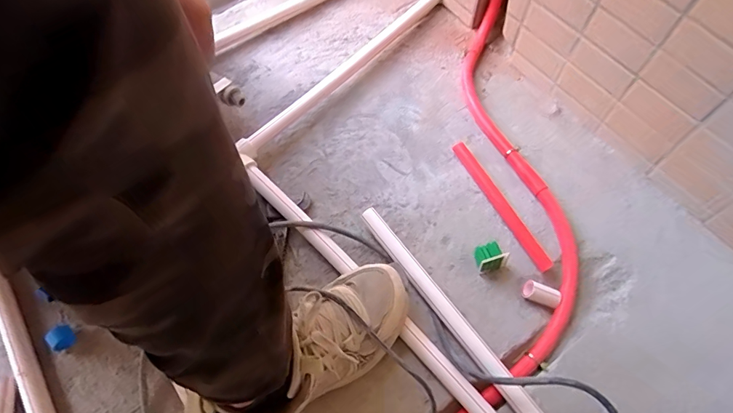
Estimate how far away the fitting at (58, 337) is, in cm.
56.4
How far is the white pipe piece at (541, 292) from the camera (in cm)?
57.8
